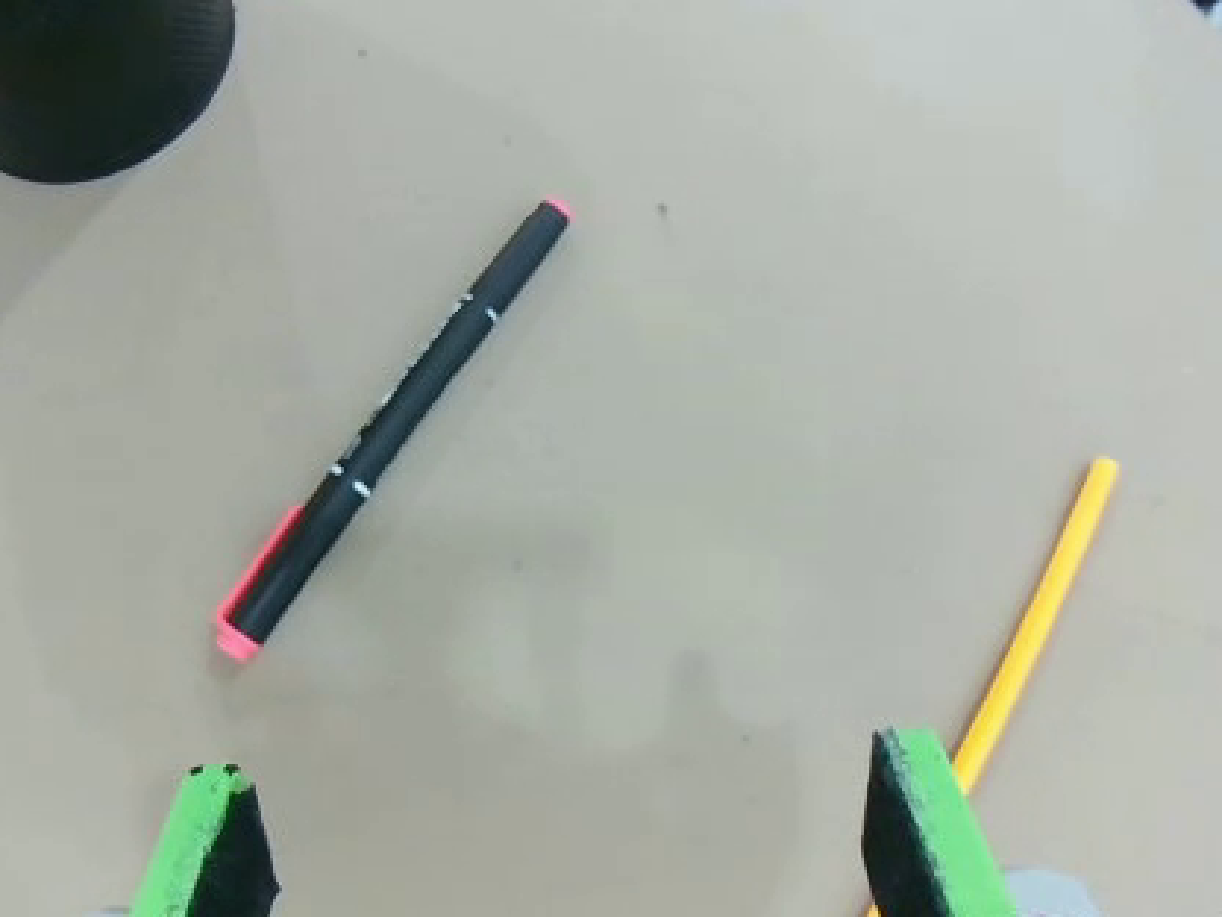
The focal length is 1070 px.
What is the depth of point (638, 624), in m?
0.252
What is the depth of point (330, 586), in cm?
24.3
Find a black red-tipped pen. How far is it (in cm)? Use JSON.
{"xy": [392, 424], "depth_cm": 24.1}
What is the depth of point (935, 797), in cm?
11.3
